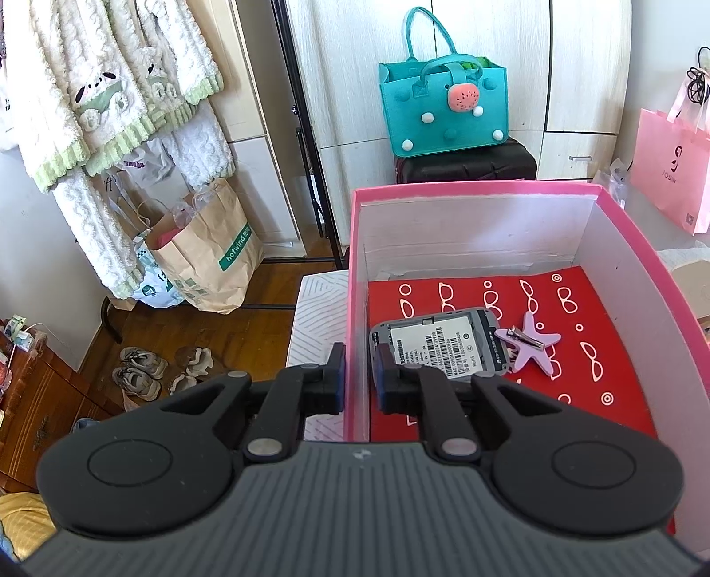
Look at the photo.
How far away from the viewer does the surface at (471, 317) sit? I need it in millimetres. It's 244 mm away.
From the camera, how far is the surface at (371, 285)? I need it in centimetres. I'd estimate 27.8 cm.
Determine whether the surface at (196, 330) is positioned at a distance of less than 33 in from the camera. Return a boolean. false
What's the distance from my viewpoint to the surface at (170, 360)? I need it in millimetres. It's about 1038 mm away.
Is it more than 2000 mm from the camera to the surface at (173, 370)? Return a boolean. false
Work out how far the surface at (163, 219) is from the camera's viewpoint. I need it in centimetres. Roughly 89.4 cm.
